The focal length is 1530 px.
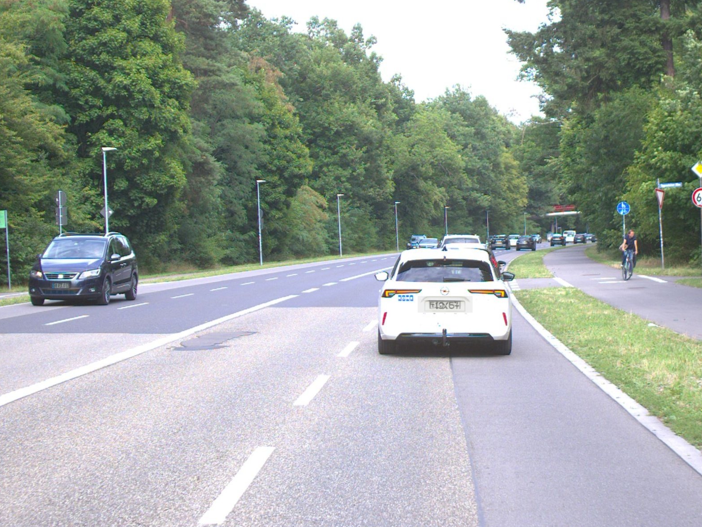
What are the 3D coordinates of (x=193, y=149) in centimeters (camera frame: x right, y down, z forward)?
(-780, -560, 7585)

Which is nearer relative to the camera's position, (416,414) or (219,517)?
(219,517)

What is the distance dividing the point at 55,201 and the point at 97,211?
1826 millimetres

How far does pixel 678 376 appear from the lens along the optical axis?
1650 centimetres

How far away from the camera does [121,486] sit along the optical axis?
941 centimetres

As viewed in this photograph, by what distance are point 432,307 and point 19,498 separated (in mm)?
10431

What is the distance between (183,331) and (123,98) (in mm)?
43680

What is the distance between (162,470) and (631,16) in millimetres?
61605

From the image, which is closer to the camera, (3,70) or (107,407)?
(107,407)

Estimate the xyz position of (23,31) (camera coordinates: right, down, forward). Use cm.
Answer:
(-1277, -896, 5985)

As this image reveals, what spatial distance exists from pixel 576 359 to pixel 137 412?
793 centimetres

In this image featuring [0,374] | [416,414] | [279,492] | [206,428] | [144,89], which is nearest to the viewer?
[279,492]

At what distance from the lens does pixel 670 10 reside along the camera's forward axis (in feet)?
230

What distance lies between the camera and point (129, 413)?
13.4 metres

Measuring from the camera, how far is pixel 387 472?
1002 centimetres

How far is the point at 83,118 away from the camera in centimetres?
6616

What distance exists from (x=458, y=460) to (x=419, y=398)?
4.18 m

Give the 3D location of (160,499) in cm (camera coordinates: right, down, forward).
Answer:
(-110, 135, 885)

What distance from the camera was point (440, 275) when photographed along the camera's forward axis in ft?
62.8

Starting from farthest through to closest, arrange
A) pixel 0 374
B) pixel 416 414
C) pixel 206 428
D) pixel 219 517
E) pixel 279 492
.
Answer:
pixel 0 374
pixel 416 414
pixel 206 428
pixel 279 492
pixel 219 517

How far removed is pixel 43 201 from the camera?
57.9m

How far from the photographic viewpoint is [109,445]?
11.4 metres

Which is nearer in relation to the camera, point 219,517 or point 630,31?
point 219,517
